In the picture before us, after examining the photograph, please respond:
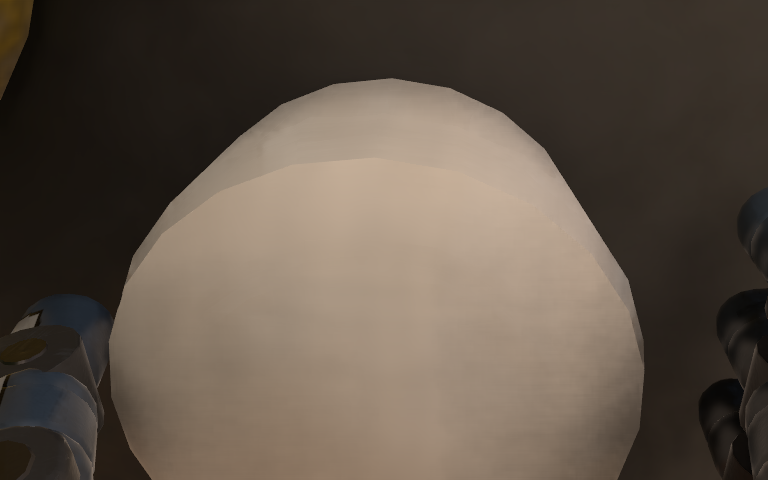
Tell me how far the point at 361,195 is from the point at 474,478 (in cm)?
5.5

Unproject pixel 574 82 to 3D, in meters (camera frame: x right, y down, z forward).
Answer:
(0.045, -0.037, 0.142)

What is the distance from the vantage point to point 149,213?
0.163 metres

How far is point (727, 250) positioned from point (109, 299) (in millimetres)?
170

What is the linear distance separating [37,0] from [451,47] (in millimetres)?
97

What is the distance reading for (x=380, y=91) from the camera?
0.126 meters

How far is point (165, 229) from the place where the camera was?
0.329ft

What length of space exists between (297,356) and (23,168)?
0.354 ft

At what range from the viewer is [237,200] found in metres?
0.095

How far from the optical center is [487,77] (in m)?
0.143

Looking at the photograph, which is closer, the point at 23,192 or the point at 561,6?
the point at 561,6

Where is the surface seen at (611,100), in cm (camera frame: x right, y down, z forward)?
(5.4, -3.3, 14.3)

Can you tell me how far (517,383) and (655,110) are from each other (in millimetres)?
82

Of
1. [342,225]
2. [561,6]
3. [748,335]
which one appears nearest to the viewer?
[342,225]

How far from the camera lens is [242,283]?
94 millimetres

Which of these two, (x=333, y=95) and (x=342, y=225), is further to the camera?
(x=333, y=95)

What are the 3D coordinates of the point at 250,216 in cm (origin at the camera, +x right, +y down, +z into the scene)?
(-2.1, -0.4, 9.5)

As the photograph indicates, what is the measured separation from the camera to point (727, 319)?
12.4 cm

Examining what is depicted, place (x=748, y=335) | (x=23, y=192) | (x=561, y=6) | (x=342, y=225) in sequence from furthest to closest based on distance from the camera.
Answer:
1. (x=23, y=192)
2. (x=561, y=6)
3. (x=748, y=335)
4. (x=342, y=225)

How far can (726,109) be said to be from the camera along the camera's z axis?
143 mm

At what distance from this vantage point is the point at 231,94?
5.84 inches
